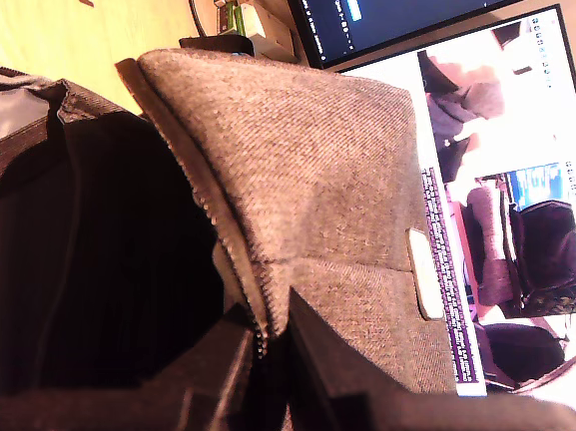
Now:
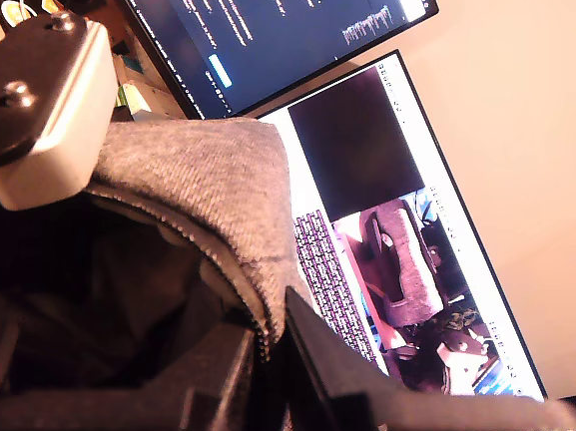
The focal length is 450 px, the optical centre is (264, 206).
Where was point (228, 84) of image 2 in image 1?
[357, 17]
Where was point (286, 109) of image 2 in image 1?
[415, 53]
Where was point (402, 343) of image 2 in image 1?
[499, 318]
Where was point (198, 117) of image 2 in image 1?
[315, 52]
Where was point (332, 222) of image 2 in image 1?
[446, 183]
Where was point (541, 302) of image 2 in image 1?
out of view
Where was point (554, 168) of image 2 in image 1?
out of view
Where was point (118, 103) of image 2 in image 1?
[234, 25]
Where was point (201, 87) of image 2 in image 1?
[326, 17]
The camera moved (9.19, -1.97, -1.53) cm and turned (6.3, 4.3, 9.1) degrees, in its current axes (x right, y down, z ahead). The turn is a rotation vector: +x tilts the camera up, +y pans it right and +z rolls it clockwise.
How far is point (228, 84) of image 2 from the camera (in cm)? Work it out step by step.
Match in image 1: (357, 17)
Lens distortion: small
Without the rotation = (357, 17) rotated by (-6.3, -4.3, -9.1) degrees = (294, 65)
Parallax in x = 294 - 228 = 66 px
Pixels from centre = 294 - 264 = 30 px
Depth = (focal length * move right - pixels from centre * move ahead) / parallax = (450 * 9.19 - 30 * (-1.53)) / 66 = (4135.5 - (-45.9)) / 66 = 4181.4 / 66 = 63.4 cm
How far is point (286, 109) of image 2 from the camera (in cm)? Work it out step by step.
Match in image 1: (415, 53)
Lens distortion: small
Without the rotation = (415, 53) rotated by (-6.3, -4.3, -9.1) degrees = (353, 91)
Parallax in x = 353 - 286 = 67 px
Pixels from centre = 353 - 264 = 89 px
Depth = (focal length * move right - pixels from centre * move ahead) / parallax = (450 * 9.19 - 89 * (-1.53)) / 67 = (4135.5 - (-136.17)) / 67 = 4271.67 / 67 = 63.8 cm
